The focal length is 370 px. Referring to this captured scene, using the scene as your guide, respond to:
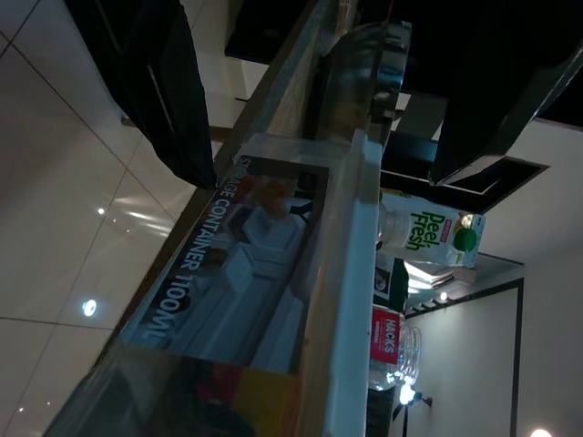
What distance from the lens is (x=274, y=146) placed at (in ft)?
0.46

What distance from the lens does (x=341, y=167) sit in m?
0.13

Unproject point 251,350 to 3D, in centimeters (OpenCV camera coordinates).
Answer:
(-0.9, 3.0, 8.2)

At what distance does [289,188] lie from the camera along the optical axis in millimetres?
120

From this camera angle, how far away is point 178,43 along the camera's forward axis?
0.245 feet

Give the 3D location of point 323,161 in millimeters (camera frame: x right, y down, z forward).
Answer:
(12, -20, 136)

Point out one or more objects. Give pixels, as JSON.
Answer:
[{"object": "juice carton", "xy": [429, 233]}]

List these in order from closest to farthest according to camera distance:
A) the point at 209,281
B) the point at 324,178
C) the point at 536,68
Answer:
the point at 536,68, the point at 209,281, the point at 324,178

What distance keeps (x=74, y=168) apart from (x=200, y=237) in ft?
2.97

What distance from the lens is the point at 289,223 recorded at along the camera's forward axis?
108 mm

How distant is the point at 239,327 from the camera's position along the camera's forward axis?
0.09 m

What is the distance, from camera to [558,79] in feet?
0.21

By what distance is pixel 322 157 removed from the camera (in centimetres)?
13.8

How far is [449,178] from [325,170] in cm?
4.4

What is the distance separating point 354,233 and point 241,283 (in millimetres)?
38

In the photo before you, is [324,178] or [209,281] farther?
[324,178]

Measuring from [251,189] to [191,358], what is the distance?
0.06 meters

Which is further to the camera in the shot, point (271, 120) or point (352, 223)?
point (271, 120)
